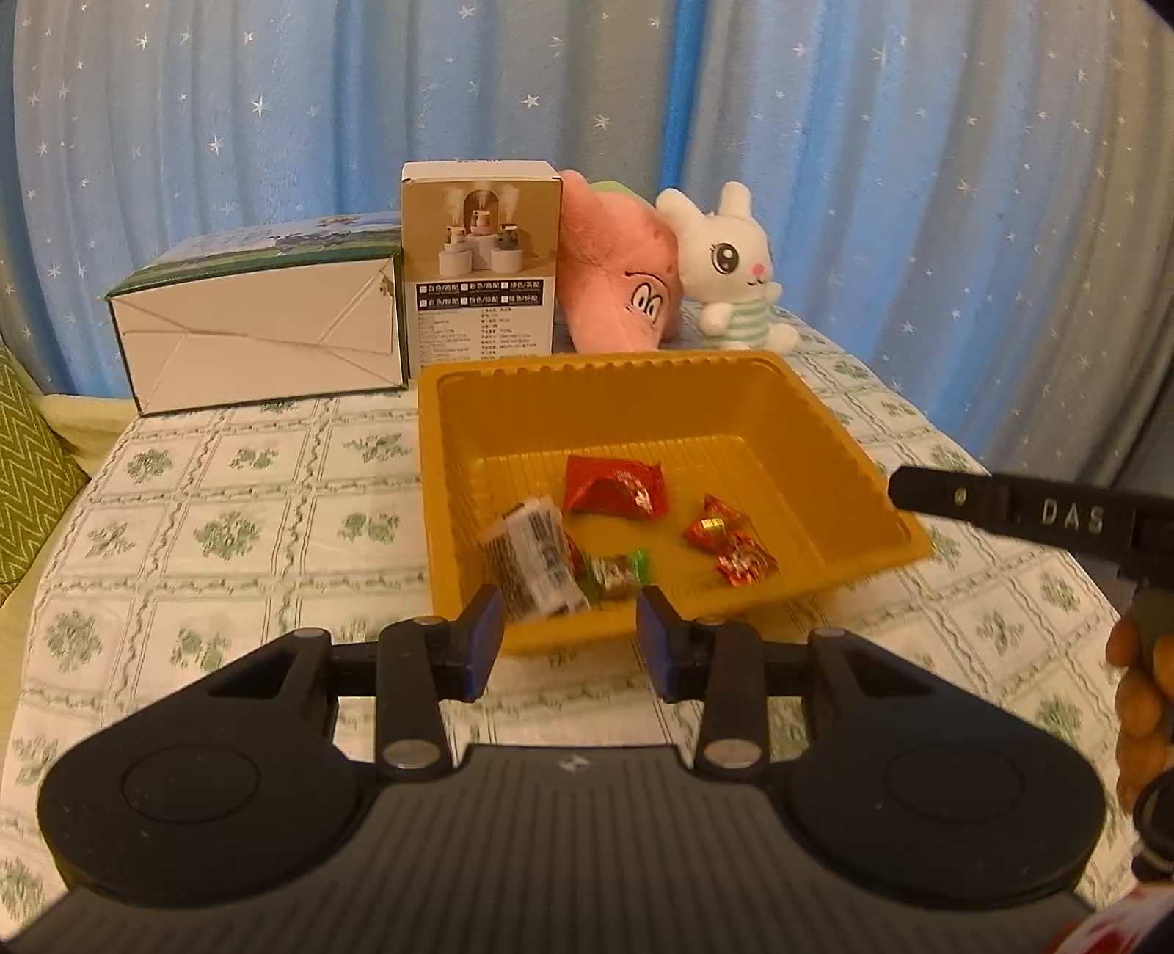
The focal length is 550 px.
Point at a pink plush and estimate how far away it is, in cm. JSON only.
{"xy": [624, 279], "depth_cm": 48.5}
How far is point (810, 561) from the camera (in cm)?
33.6
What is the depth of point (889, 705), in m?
0.063
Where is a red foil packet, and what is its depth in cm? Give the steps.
Pixel: (616, 483)
Edges: (565, 483), (666, 493)
Size in the image = √((666 - 565)² + (493 - 483)²) = 101 px
Real size ≈ 6.4 cm
Distance from the camera = focal length × real size / size in the image = 550 × 6.4 / 101 = 34.9 cm
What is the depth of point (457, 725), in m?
0.236
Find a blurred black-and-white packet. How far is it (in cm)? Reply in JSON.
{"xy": [531, 561], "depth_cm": 27.0}
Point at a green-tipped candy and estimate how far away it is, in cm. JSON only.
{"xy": [621, 569], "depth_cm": 30.0}
